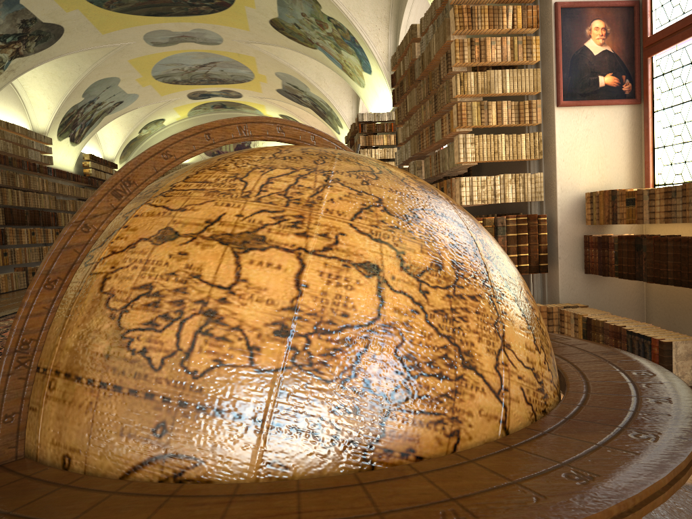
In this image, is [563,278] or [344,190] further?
[563,278]

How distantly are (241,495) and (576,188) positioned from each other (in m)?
5.99

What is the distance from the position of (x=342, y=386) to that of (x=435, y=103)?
253 inches

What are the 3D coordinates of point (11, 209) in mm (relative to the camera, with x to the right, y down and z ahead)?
(-9611, -1793, 17232)

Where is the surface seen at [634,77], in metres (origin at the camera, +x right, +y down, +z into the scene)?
(2.87, -1.93, 5.95)

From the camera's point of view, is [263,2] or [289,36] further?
[289,36]

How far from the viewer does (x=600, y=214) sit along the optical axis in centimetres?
558

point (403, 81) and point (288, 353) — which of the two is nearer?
point (288, 353)

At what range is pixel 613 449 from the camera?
0.66 m

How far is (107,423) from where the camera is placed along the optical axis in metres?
0.68

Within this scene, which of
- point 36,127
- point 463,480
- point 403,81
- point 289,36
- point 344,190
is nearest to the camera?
point 463,480

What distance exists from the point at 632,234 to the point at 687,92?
1.43 m

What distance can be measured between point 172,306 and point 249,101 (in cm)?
2873

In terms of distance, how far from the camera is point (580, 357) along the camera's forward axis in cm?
110

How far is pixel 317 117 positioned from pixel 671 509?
24.1 metres

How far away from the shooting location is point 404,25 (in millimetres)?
13041

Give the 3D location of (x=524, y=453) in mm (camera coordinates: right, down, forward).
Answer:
(198, 201, 664)

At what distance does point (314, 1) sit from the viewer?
44.5 feet

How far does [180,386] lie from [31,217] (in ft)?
66.5

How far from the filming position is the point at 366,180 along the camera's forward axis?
2.78 ft

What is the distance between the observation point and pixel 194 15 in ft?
55.8

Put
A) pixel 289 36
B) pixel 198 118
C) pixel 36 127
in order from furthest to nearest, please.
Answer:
pixel 198 118, pixel 36 127, pixel 289 36

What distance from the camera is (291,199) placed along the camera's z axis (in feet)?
2.55
